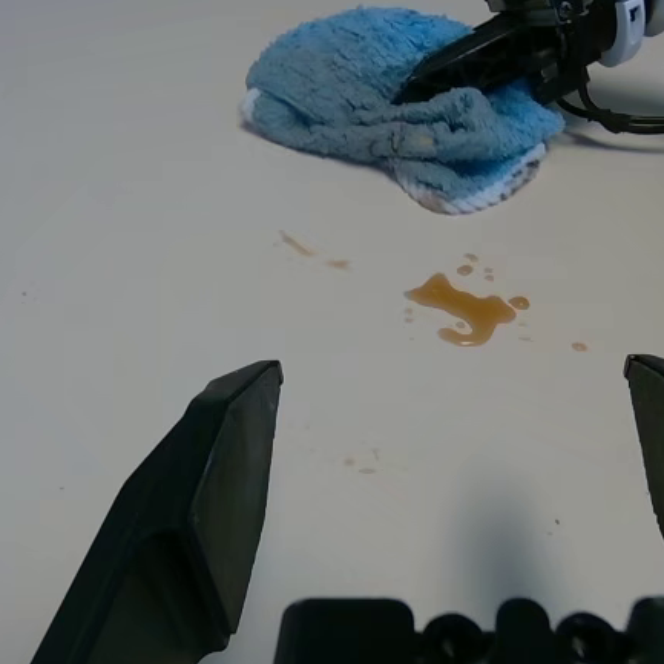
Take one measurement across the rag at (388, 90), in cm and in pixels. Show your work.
Real span: about 15.1 cm
Opposite edges: (274, 41), (541, 157)
Apparent span = sqrt((541 - 274)^2 + (157 - 41)^2) = 291 px
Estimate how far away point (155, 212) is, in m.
0.252
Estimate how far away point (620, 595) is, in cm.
16.2
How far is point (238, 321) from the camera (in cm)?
21.5
